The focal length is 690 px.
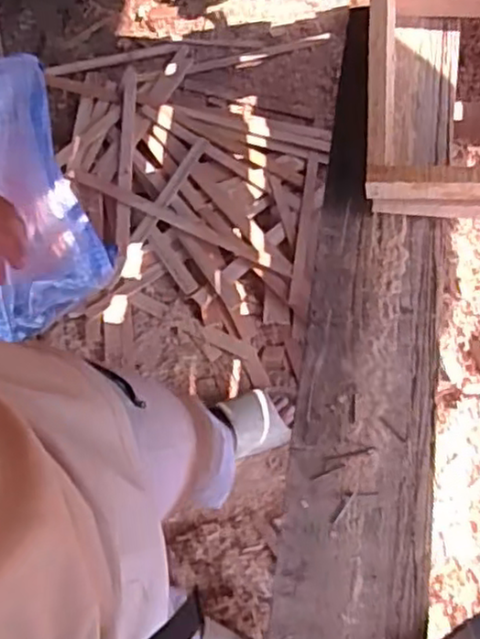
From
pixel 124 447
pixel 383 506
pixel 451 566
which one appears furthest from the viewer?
pixel 451 566

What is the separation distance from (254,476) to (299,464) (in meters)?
0.662

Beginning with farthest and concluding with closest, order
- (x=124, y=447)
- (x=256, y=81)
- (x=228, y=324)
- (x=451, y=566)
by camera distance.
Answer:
(x=256, y=81) → (x=228, y=324) → (x=451, y=566) → (x=124, y=447)

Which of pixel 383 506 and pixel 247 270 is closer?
pixel 383 506

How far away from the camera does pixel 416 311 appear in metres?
0.767

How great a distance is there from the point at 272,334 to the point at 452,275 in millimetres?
409

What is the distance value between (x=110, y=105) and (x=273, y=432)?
0.891 metres

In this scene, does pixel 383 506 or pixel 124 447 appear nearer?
pixel 124 447

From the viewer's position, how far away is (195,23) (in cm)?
172.3

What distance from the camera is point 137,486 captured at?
1.838 ft

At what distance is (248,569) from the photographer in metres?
1.273

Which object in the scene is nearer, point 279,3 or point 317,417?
point 317,417

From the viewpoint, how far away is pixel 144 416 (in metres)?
0.664

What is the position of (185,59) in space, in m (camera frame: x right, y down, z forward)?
(-0.132, -0.639, 1.685)

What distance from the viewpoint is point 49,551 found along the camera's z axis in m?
0.337

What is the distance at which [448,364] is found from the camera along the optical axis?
1183 mm

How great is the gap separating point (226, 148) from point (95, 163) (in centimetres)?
30.3

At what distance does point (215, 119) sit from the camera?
1.630m

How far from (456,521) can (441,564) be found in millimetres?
74

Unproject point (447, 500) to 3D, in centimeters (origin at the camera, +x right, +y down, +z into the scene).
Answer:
(35.3, 30.6, 116.1)

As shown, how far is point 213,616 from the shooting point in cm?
127.1

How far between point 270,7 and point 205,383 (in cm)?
97.8

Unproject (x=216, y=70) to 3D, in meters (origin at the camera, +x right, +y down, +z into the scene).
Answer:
(-0.055, -0.609, 1.671)
